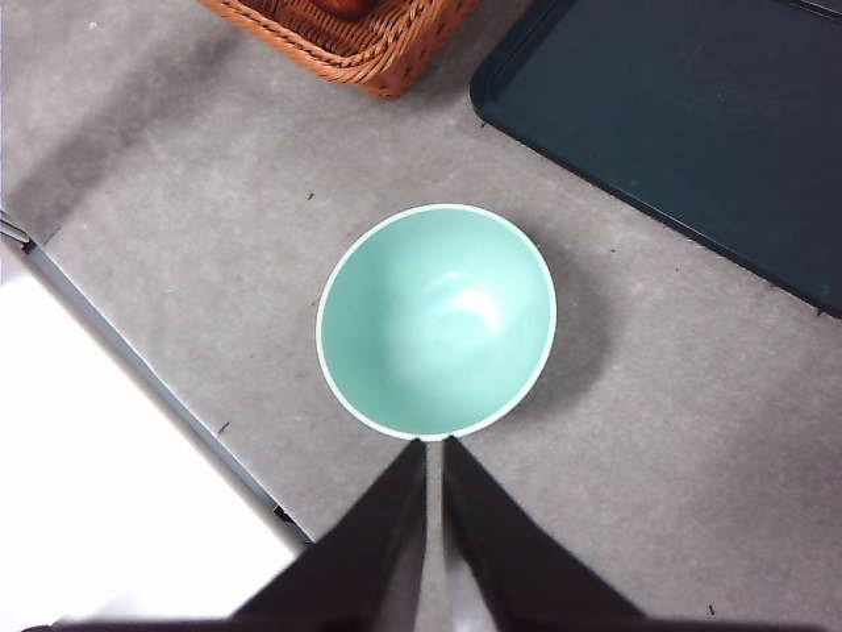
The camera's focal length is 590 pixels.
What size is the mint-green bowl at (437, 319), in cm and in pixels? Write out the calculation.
Real span ≈ 12.1 cm
Opposite edges: (317, 321), (554, 321)
Apparent span = 554 - 317 = 237 px
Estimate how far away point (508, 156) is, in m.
0.366
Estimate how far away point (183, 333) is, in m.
0.388
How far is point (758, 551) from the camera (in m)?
0.266
